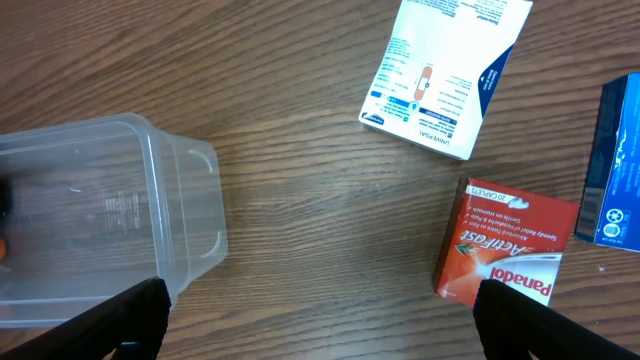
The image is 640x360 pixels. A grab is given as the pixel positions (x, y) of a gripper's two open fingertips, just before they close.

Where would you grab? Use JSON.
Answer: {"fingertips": [[488, 286], [503, 168]]}

